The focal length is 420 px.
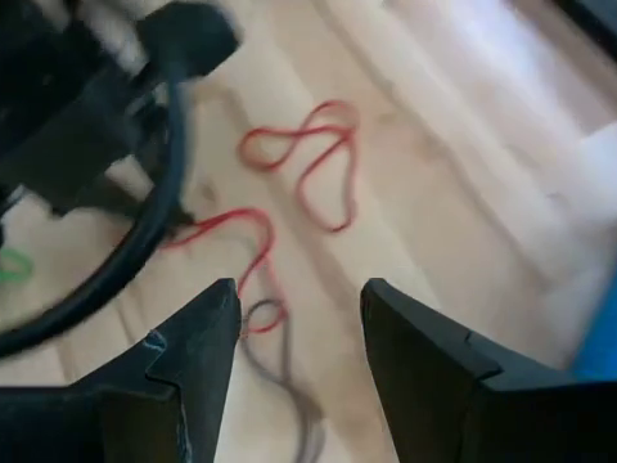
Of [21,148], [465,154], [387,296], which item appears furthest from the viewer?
[465,154]

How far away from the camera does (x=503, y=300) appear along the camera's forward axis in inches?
9.69

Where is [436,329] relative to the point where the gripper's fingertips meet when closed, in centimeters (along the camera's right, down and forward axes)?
(2.4, 0.1, -3.1)

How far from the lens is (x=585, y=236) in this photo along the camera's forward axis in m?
0.26

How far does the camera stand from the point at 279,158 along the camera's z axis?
0.28 meters

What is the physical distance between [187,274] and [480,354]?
21.1 centimetres

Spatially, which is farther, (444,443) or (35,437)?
(444,443)

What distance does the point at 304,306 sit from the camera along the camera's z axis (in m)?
0.25

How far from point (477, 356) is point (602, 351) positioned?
0.18m

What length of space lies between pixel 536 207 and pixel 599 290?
5.5 cm

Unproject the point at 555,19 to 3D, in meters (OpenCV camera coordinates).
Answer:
(0.171, -0.147, 0.306)

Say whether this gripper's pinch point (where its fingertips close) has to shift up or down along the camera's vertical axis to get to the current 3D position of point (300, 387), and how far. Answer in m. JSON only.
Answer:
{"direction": "down", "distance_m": 0.069}

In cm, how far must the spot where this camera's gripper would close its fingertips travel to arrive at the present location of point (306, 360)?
13.9

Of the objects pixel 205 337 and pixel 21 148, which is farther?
pixel 21 148

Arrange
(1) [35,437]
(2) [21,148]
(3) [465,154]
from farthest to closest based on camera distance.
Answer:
(3) [465,154], (2) [21,148], (1) [35,437]

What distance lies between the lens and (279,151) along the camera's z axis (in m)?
0.28

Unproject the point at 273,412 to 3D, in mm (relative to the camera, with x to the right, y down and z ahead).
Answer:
(-20, 99, 229)

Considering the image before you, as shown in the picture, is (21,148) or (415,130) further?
(415,130)

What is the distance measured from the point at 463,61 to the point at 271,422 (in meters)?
0.27

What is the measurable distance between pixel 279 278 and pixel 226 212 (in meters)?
0.06

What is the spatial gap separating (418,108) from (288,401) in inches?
7.98

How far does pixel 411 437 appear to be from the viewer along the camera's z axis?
8.2 cm

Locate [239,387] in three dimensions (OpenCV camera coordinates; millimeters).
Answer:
(-39, 88, 233)

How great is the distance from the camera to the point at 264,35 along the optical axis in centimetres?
31.2

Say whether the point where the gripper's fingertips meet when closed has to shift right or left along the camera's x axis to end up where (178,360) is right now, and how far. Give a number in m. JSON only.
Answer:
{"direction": "left", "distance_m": 0.019}

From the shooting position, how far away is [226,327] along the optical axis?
8.7 cm

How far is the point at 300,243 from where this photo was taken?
0.26 metres
